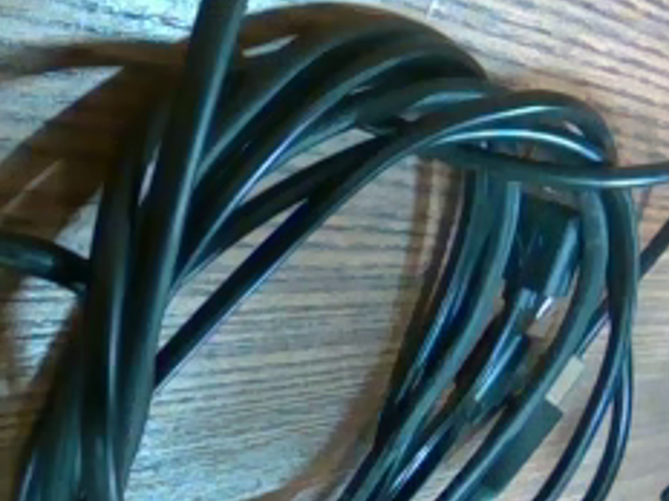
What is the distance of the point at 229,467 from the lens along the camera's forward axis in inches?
6.11

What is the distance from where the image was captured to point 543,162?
15.5 centimetres

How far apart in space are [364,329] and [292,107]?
6.4cm

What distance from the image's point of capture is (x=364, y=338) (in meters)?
0.167

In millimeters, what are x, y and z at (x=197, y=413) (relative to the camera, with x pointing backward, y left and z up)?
(-141, 21, -25)

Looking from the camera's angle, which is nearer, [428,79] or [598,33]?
[428,79]

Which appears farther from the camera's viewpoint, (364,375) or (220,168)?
(364,375)

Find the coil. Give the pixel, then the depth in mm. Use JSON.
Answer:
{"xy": [327, 381], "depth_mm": 165}

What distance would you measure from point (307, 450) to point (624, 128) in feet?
0.291

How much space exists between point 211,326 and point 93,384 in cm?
2.6

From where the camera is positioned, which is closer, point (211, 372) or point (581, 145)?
point (211, 372)

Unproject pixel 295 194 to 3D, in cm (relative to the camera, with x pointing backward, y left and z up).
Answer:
(-11.8, 0.5, 0.7)

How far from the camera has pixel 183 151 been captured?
0.307ft

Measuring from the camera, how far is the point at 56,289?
4.21 inches

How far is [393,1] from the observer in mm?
126

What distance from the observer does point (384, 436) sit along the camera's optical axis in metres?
0.181

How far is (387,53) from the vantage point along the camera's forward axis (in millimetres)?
119

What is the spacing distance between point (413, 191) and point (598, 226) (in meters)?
0.046
